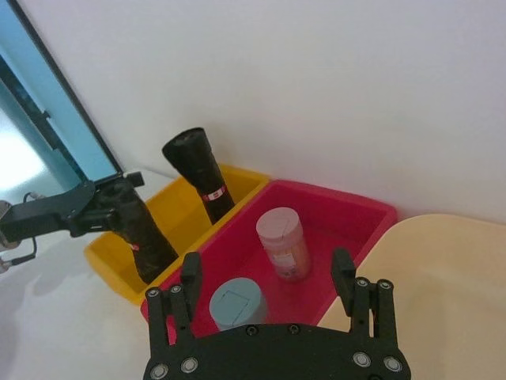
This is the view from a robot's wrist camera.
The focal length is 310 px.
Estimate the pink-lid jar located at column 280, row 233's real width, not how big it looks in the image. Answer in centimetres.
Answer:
Close to 4.3 centimetres.
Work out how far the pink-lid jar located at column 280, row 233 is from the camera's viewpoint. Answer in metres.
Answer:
About 0.331 metres.
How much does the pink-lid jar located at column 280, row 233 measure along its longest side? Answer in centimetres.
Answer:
Approximately 8.7 centimetres.
